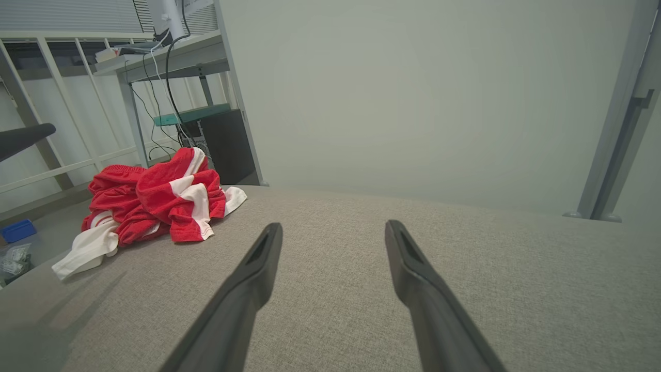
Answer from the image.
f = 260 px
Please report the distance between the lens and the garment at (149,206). The garment at (149,206) sits about 14.5 inches away.
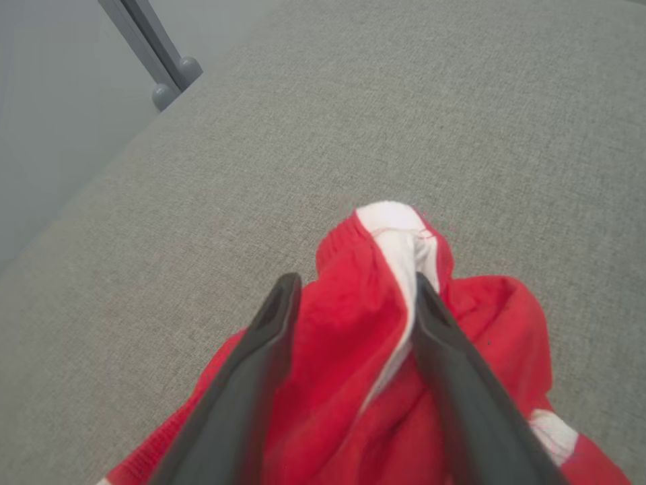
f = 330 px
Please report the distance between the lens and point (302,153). Point (302,153) sits about 9.4 inches away.
